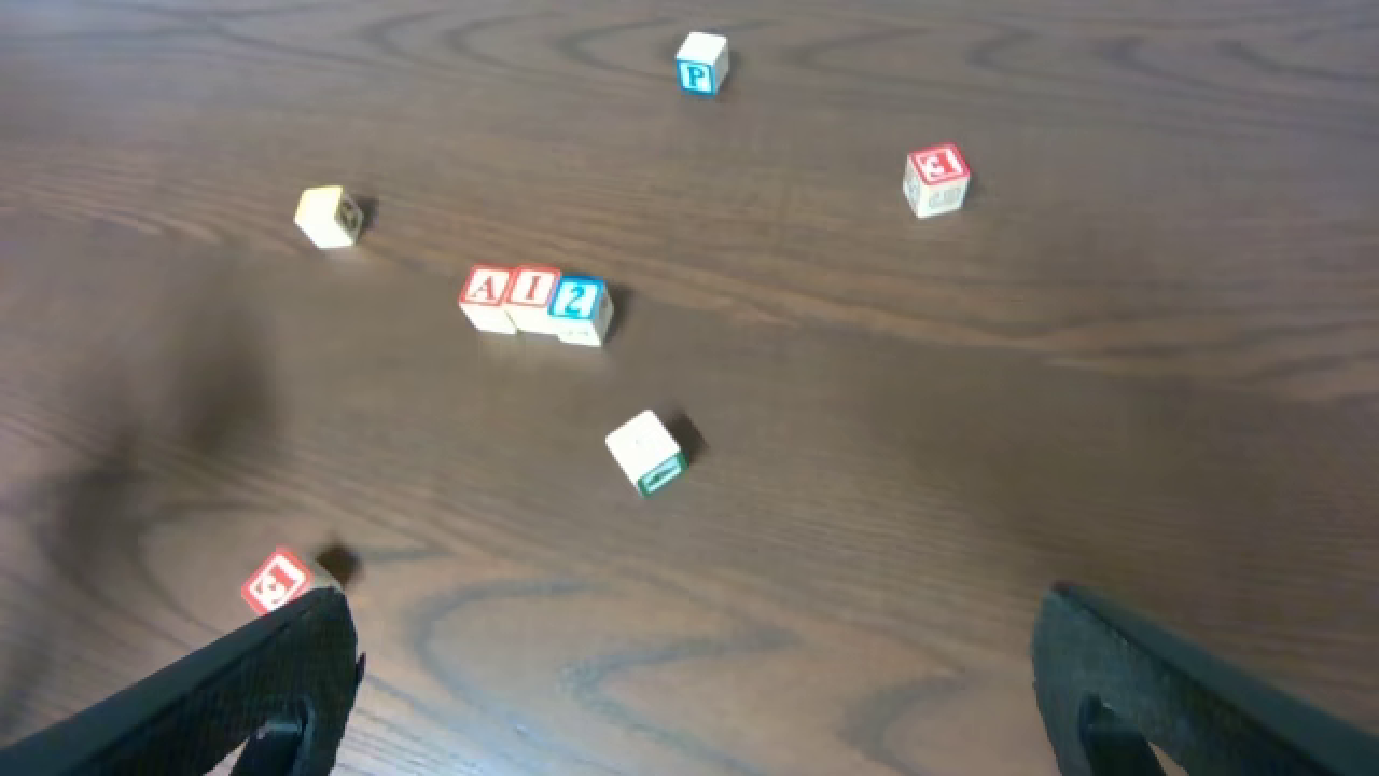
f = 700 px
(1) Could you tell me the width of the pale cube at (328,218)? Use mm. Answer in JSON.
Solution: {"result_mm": 50}
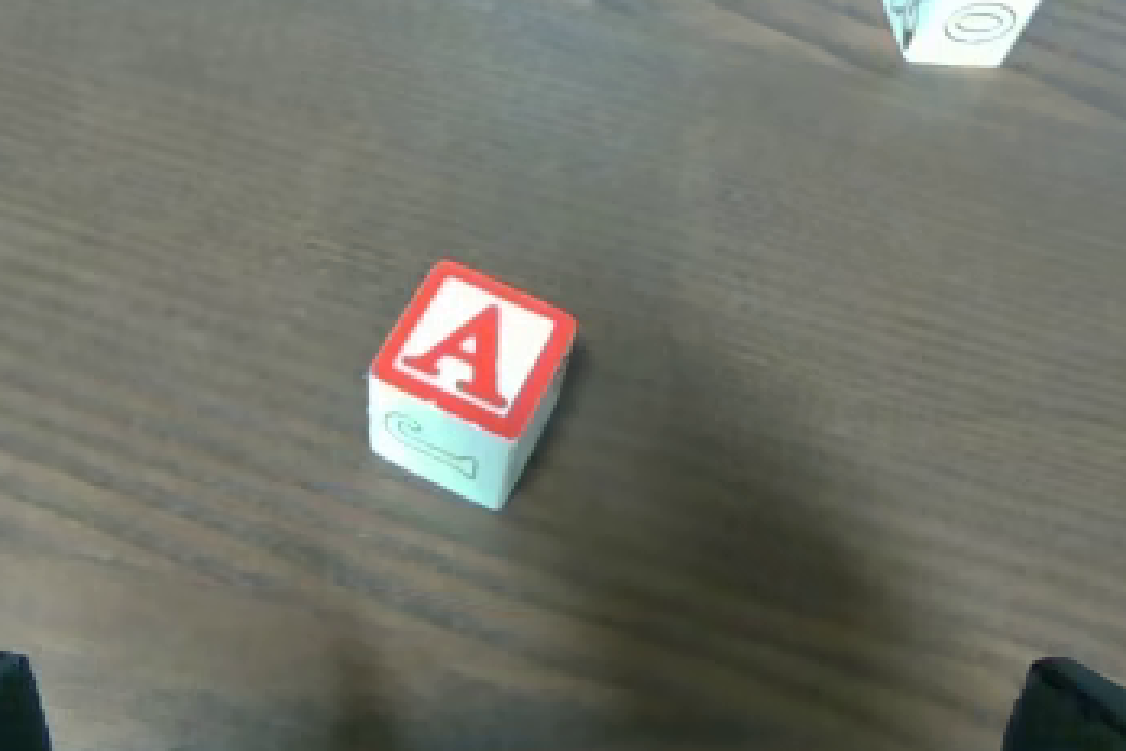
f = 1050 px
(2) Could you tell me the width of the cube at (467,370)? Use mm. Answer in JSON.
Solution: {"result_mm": 32}
